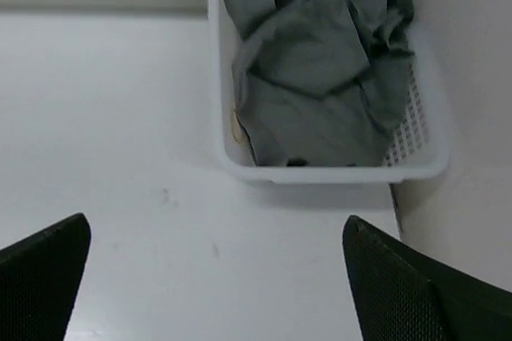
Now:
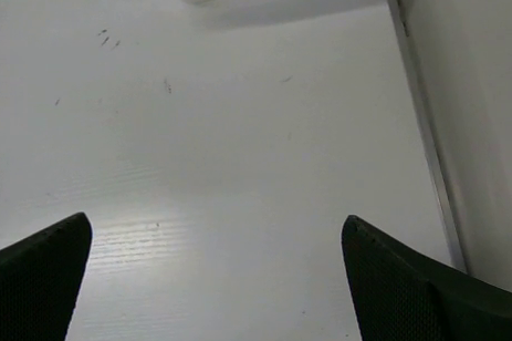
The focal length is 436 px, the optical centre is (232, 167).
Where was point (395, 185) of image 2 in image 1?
out of view
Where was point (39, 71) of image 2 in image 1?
[102, 216]
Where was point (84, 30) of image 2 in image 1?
[148, 188]
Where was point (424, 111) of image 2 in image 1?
hidden
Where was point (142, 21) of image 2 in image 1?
[199, 189]
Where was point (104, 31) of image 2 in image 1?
[166, 192]
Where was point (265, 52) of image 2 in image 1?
[300, 235]
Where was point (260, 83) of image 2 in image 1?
[294, 260]
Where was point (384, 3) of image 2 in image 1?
[392, 211]
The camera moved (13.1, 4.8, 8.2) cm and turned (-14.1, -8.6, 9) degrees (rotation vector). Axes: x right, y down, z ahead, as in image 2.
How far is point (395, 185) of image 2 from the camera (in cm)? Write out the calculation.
Match in image 1: out of view, so can't triangulate
Estimated depth ≈ 39.6 cm
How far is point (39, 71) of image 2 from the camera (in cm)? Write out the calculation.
Match in image 1: (102, 216)
Lens distortion: small
With the camera's turn undone = (102, 216) rotated by (14.1, 8.6, -9) degrees = (171, 123)
Disparity in x = 171 − 39 = 132 px
Pixels from centre = 171 − 232 = -61 px
Depth = (focal length × move right − pixels from centre × move ahead) / disparity = (436 × 13.1 − (-61) × 8.2) / 132 = (5711.6 − (-500.2)) / 132 = 6211.8 / 132 = 47.1 cm
